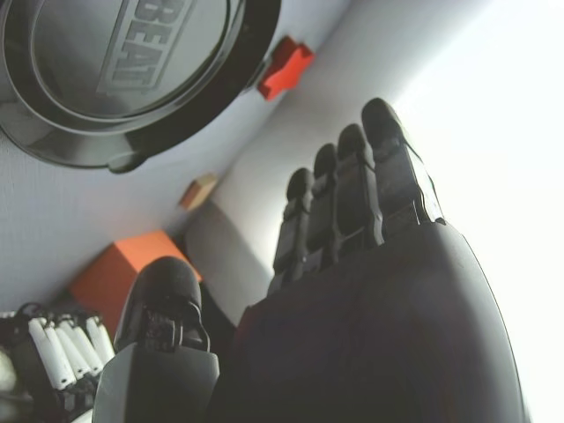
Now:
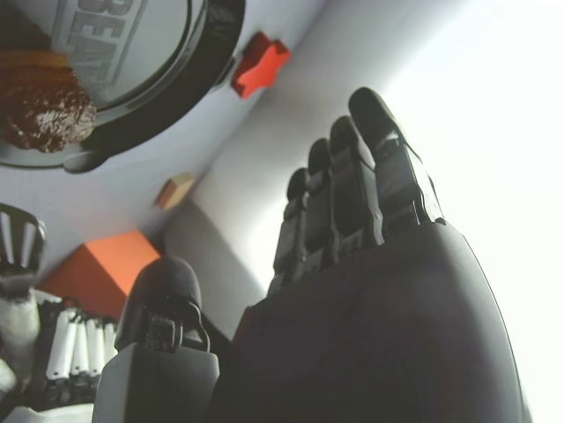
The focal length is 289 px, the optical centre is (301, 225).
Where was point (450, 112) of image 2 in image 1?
[470, 110]
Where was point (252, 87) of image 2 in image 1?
[277, 89]
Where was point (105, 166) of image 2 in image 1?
[143, 166]
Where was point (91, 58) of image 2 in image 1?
[139, 63]
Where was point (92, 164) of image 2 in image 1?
[133, 164]
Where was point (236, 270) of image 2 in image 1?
[255, 268]
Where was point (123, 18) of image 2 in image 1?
[171, 25]
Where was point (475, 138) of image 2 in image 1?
[495, 135]
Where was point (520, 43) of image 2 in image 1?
[540, 41]
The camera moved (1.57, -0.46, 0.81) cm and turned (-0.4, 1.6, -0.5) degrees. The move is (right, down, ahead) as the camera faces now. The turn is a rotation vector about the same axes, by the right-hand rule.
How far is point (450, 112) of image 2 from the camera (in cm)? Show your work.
Match in image 1: (470, 110)
Lens distortion: small
Without the rotation = (470, 110) rotated by (0.4, -1.6, 0.5) degrees = (461, 111)
Shift in x = 461 - 450 = 11 px
Pixels from centre = 461 - 301 = 160 px
Depth = (focal length * move right - pixels from centre * move ahead) / shift = (289 * 1.57 - 160 * 0.81) / 11 = (453.73 - 129.6) / 11 = 324.13 / 11 = 29.5 cm
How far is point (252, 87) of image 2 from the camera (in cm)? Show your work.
Match in image 1: (277, 89)
Lens distortion: small
Without the rotation = (277, 89) rotated by (0.4, -1.6, 0.5) degrees = (270, 86)
Shift in x = 270 - 252 = 18 px
Pixels from centre = 270 - 301 = -31 px
Depth = (focal length * move right - pixels from centre * move ahead) / shift = (289 * 1.57 - (-31) * 0.81) / 18 = (453.73 - (-25.11)) / 18 = 478.84 / 18 = 26.6 cm
